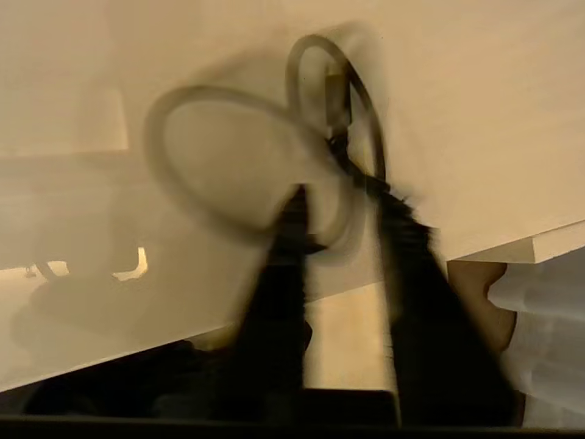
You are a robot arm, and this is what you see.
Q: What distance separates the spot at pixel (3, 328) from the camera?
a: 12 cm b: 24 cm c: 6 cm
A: a
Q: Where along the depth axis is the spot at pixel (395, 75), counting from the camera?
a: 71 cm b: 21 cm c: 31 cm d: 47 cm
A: b
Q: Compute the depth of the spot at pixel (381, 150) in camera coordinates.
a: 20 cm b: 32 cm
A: a
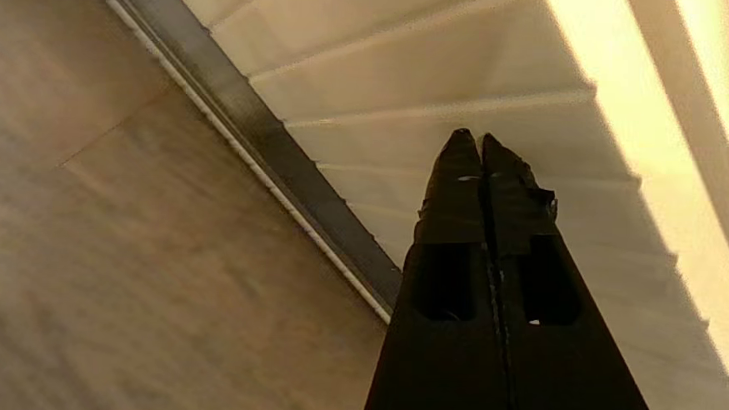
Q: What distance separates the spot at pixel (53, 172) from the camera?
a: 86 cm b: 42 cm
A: b
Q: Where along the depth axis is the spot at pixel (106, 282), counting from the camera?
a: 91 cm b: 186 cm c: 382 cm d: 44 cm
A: d
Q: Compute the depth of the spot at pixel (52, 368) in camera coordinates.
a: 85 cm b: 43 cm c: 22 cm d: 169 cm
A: b
